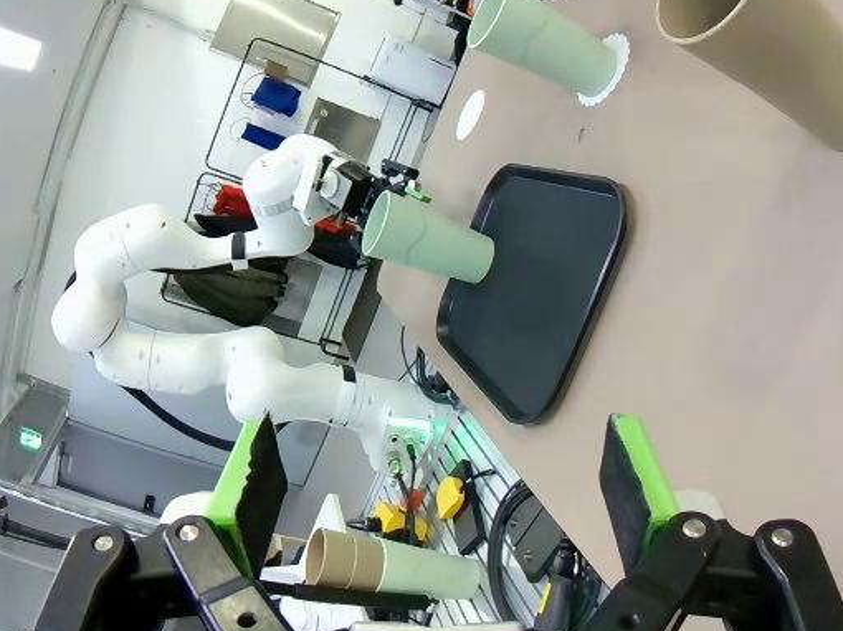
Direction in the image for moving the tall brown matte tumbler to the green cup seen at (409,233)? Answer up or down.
down
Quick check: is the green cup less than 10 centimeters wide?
yes
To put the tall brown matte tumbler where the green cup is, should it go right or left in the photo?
left
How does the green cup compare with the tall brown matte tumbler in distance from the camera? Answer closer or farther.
farther
